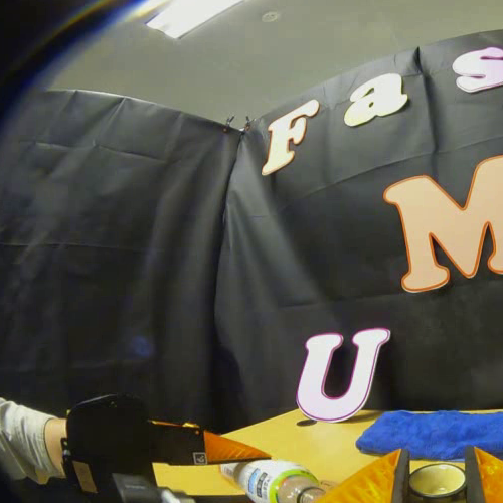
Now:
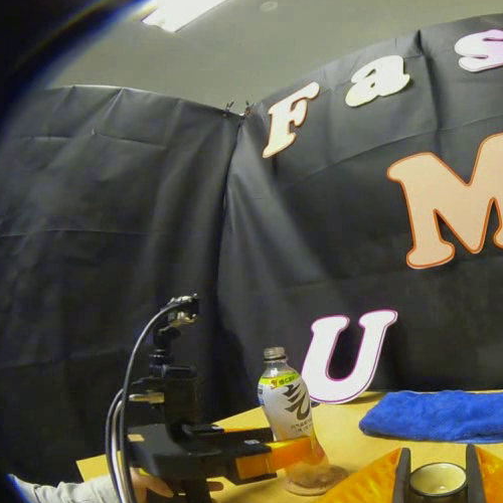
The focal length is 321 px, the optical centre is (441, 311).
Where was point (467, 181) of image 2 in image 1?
[462, 205]
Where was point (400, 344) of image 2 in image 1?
[396, 366]
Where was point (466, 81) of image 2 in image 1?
[463, 102]
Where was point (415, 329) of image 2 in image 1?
[410, 351]
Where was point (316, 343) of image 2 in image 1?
[311, 361]
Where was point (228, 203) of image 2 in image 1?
[227, 221]
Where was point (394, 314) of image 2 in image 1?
[388, 333]
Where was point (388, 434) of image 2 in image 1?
[384, 453]
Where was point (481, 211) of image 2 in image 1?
[475, 236]
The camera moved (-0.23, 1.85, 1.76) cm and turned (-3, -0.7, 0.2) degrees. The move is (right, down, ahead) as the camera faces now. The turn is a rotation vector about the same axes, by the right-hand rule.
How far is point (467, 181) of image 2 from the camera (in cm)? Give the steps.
Match in image 1: (462, 205)
Lens distortion: too large to triangulate
Depth by eye ≈ 72.1 cm
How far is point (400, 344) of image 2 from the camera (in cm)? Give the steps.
Match in image 1: (396, 366)
Lens distortion: too large to triangulate
Depth by eye ≈ 82.2 cm
